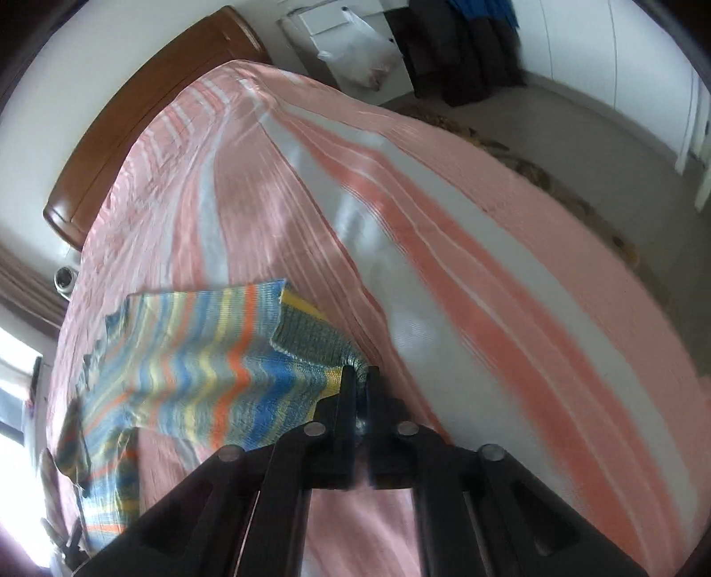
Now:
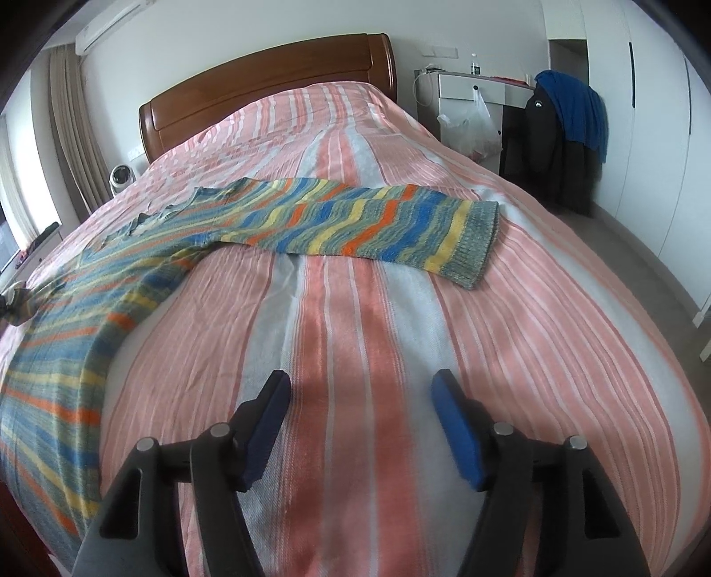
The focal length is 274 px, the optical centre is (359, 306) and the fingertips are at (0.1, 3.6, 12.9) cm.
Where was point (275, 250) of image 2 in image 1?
[171, 436]
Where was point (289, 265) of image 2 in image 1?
[187, 451]
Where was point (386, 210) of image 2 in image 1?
[231, 367]
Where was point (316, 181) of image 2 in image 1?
[171, 295]
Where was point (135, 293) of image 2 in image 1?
[119, 500]
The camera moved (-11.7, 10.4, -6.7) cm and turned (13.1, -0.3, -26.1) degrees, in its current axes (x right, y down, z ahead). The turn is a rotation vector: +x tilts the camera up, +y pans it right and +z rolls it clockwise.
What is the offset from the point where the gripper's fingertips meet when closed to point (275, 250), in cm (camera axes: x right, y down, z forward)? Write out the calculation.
Match in image 1: (171, 436)
Lens distortion: too large to triangulate
Estimated depth: about 21.0 cm
Right of the camera: about -6.8 cm
Down from the camera: about -4.4 cm
From the fingertips = (right, down, depth) - fingertips = (-6.8, -4.4, 21.0) - (0.1, 3.6, 12.9) = (-6.9, -8.0, 8.1) cm
Between the fingers? no
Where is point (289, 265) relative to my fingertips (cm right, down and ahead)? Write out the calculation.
Match in image 1: (187, 451)
Lens distortion: too large to triangulate
Estimated depth: about 19.1 cm
Right of the camera: about -5.1 cm
Down from the camera: about -2.9 cm
From the fingertips = (right, down, depth) - fingertips = (-5.1, -2.9, 19.1) - (0.1, 3.6, 12.9) = (-5.2, -6.5, 6.2) cm
Between the fingers? no
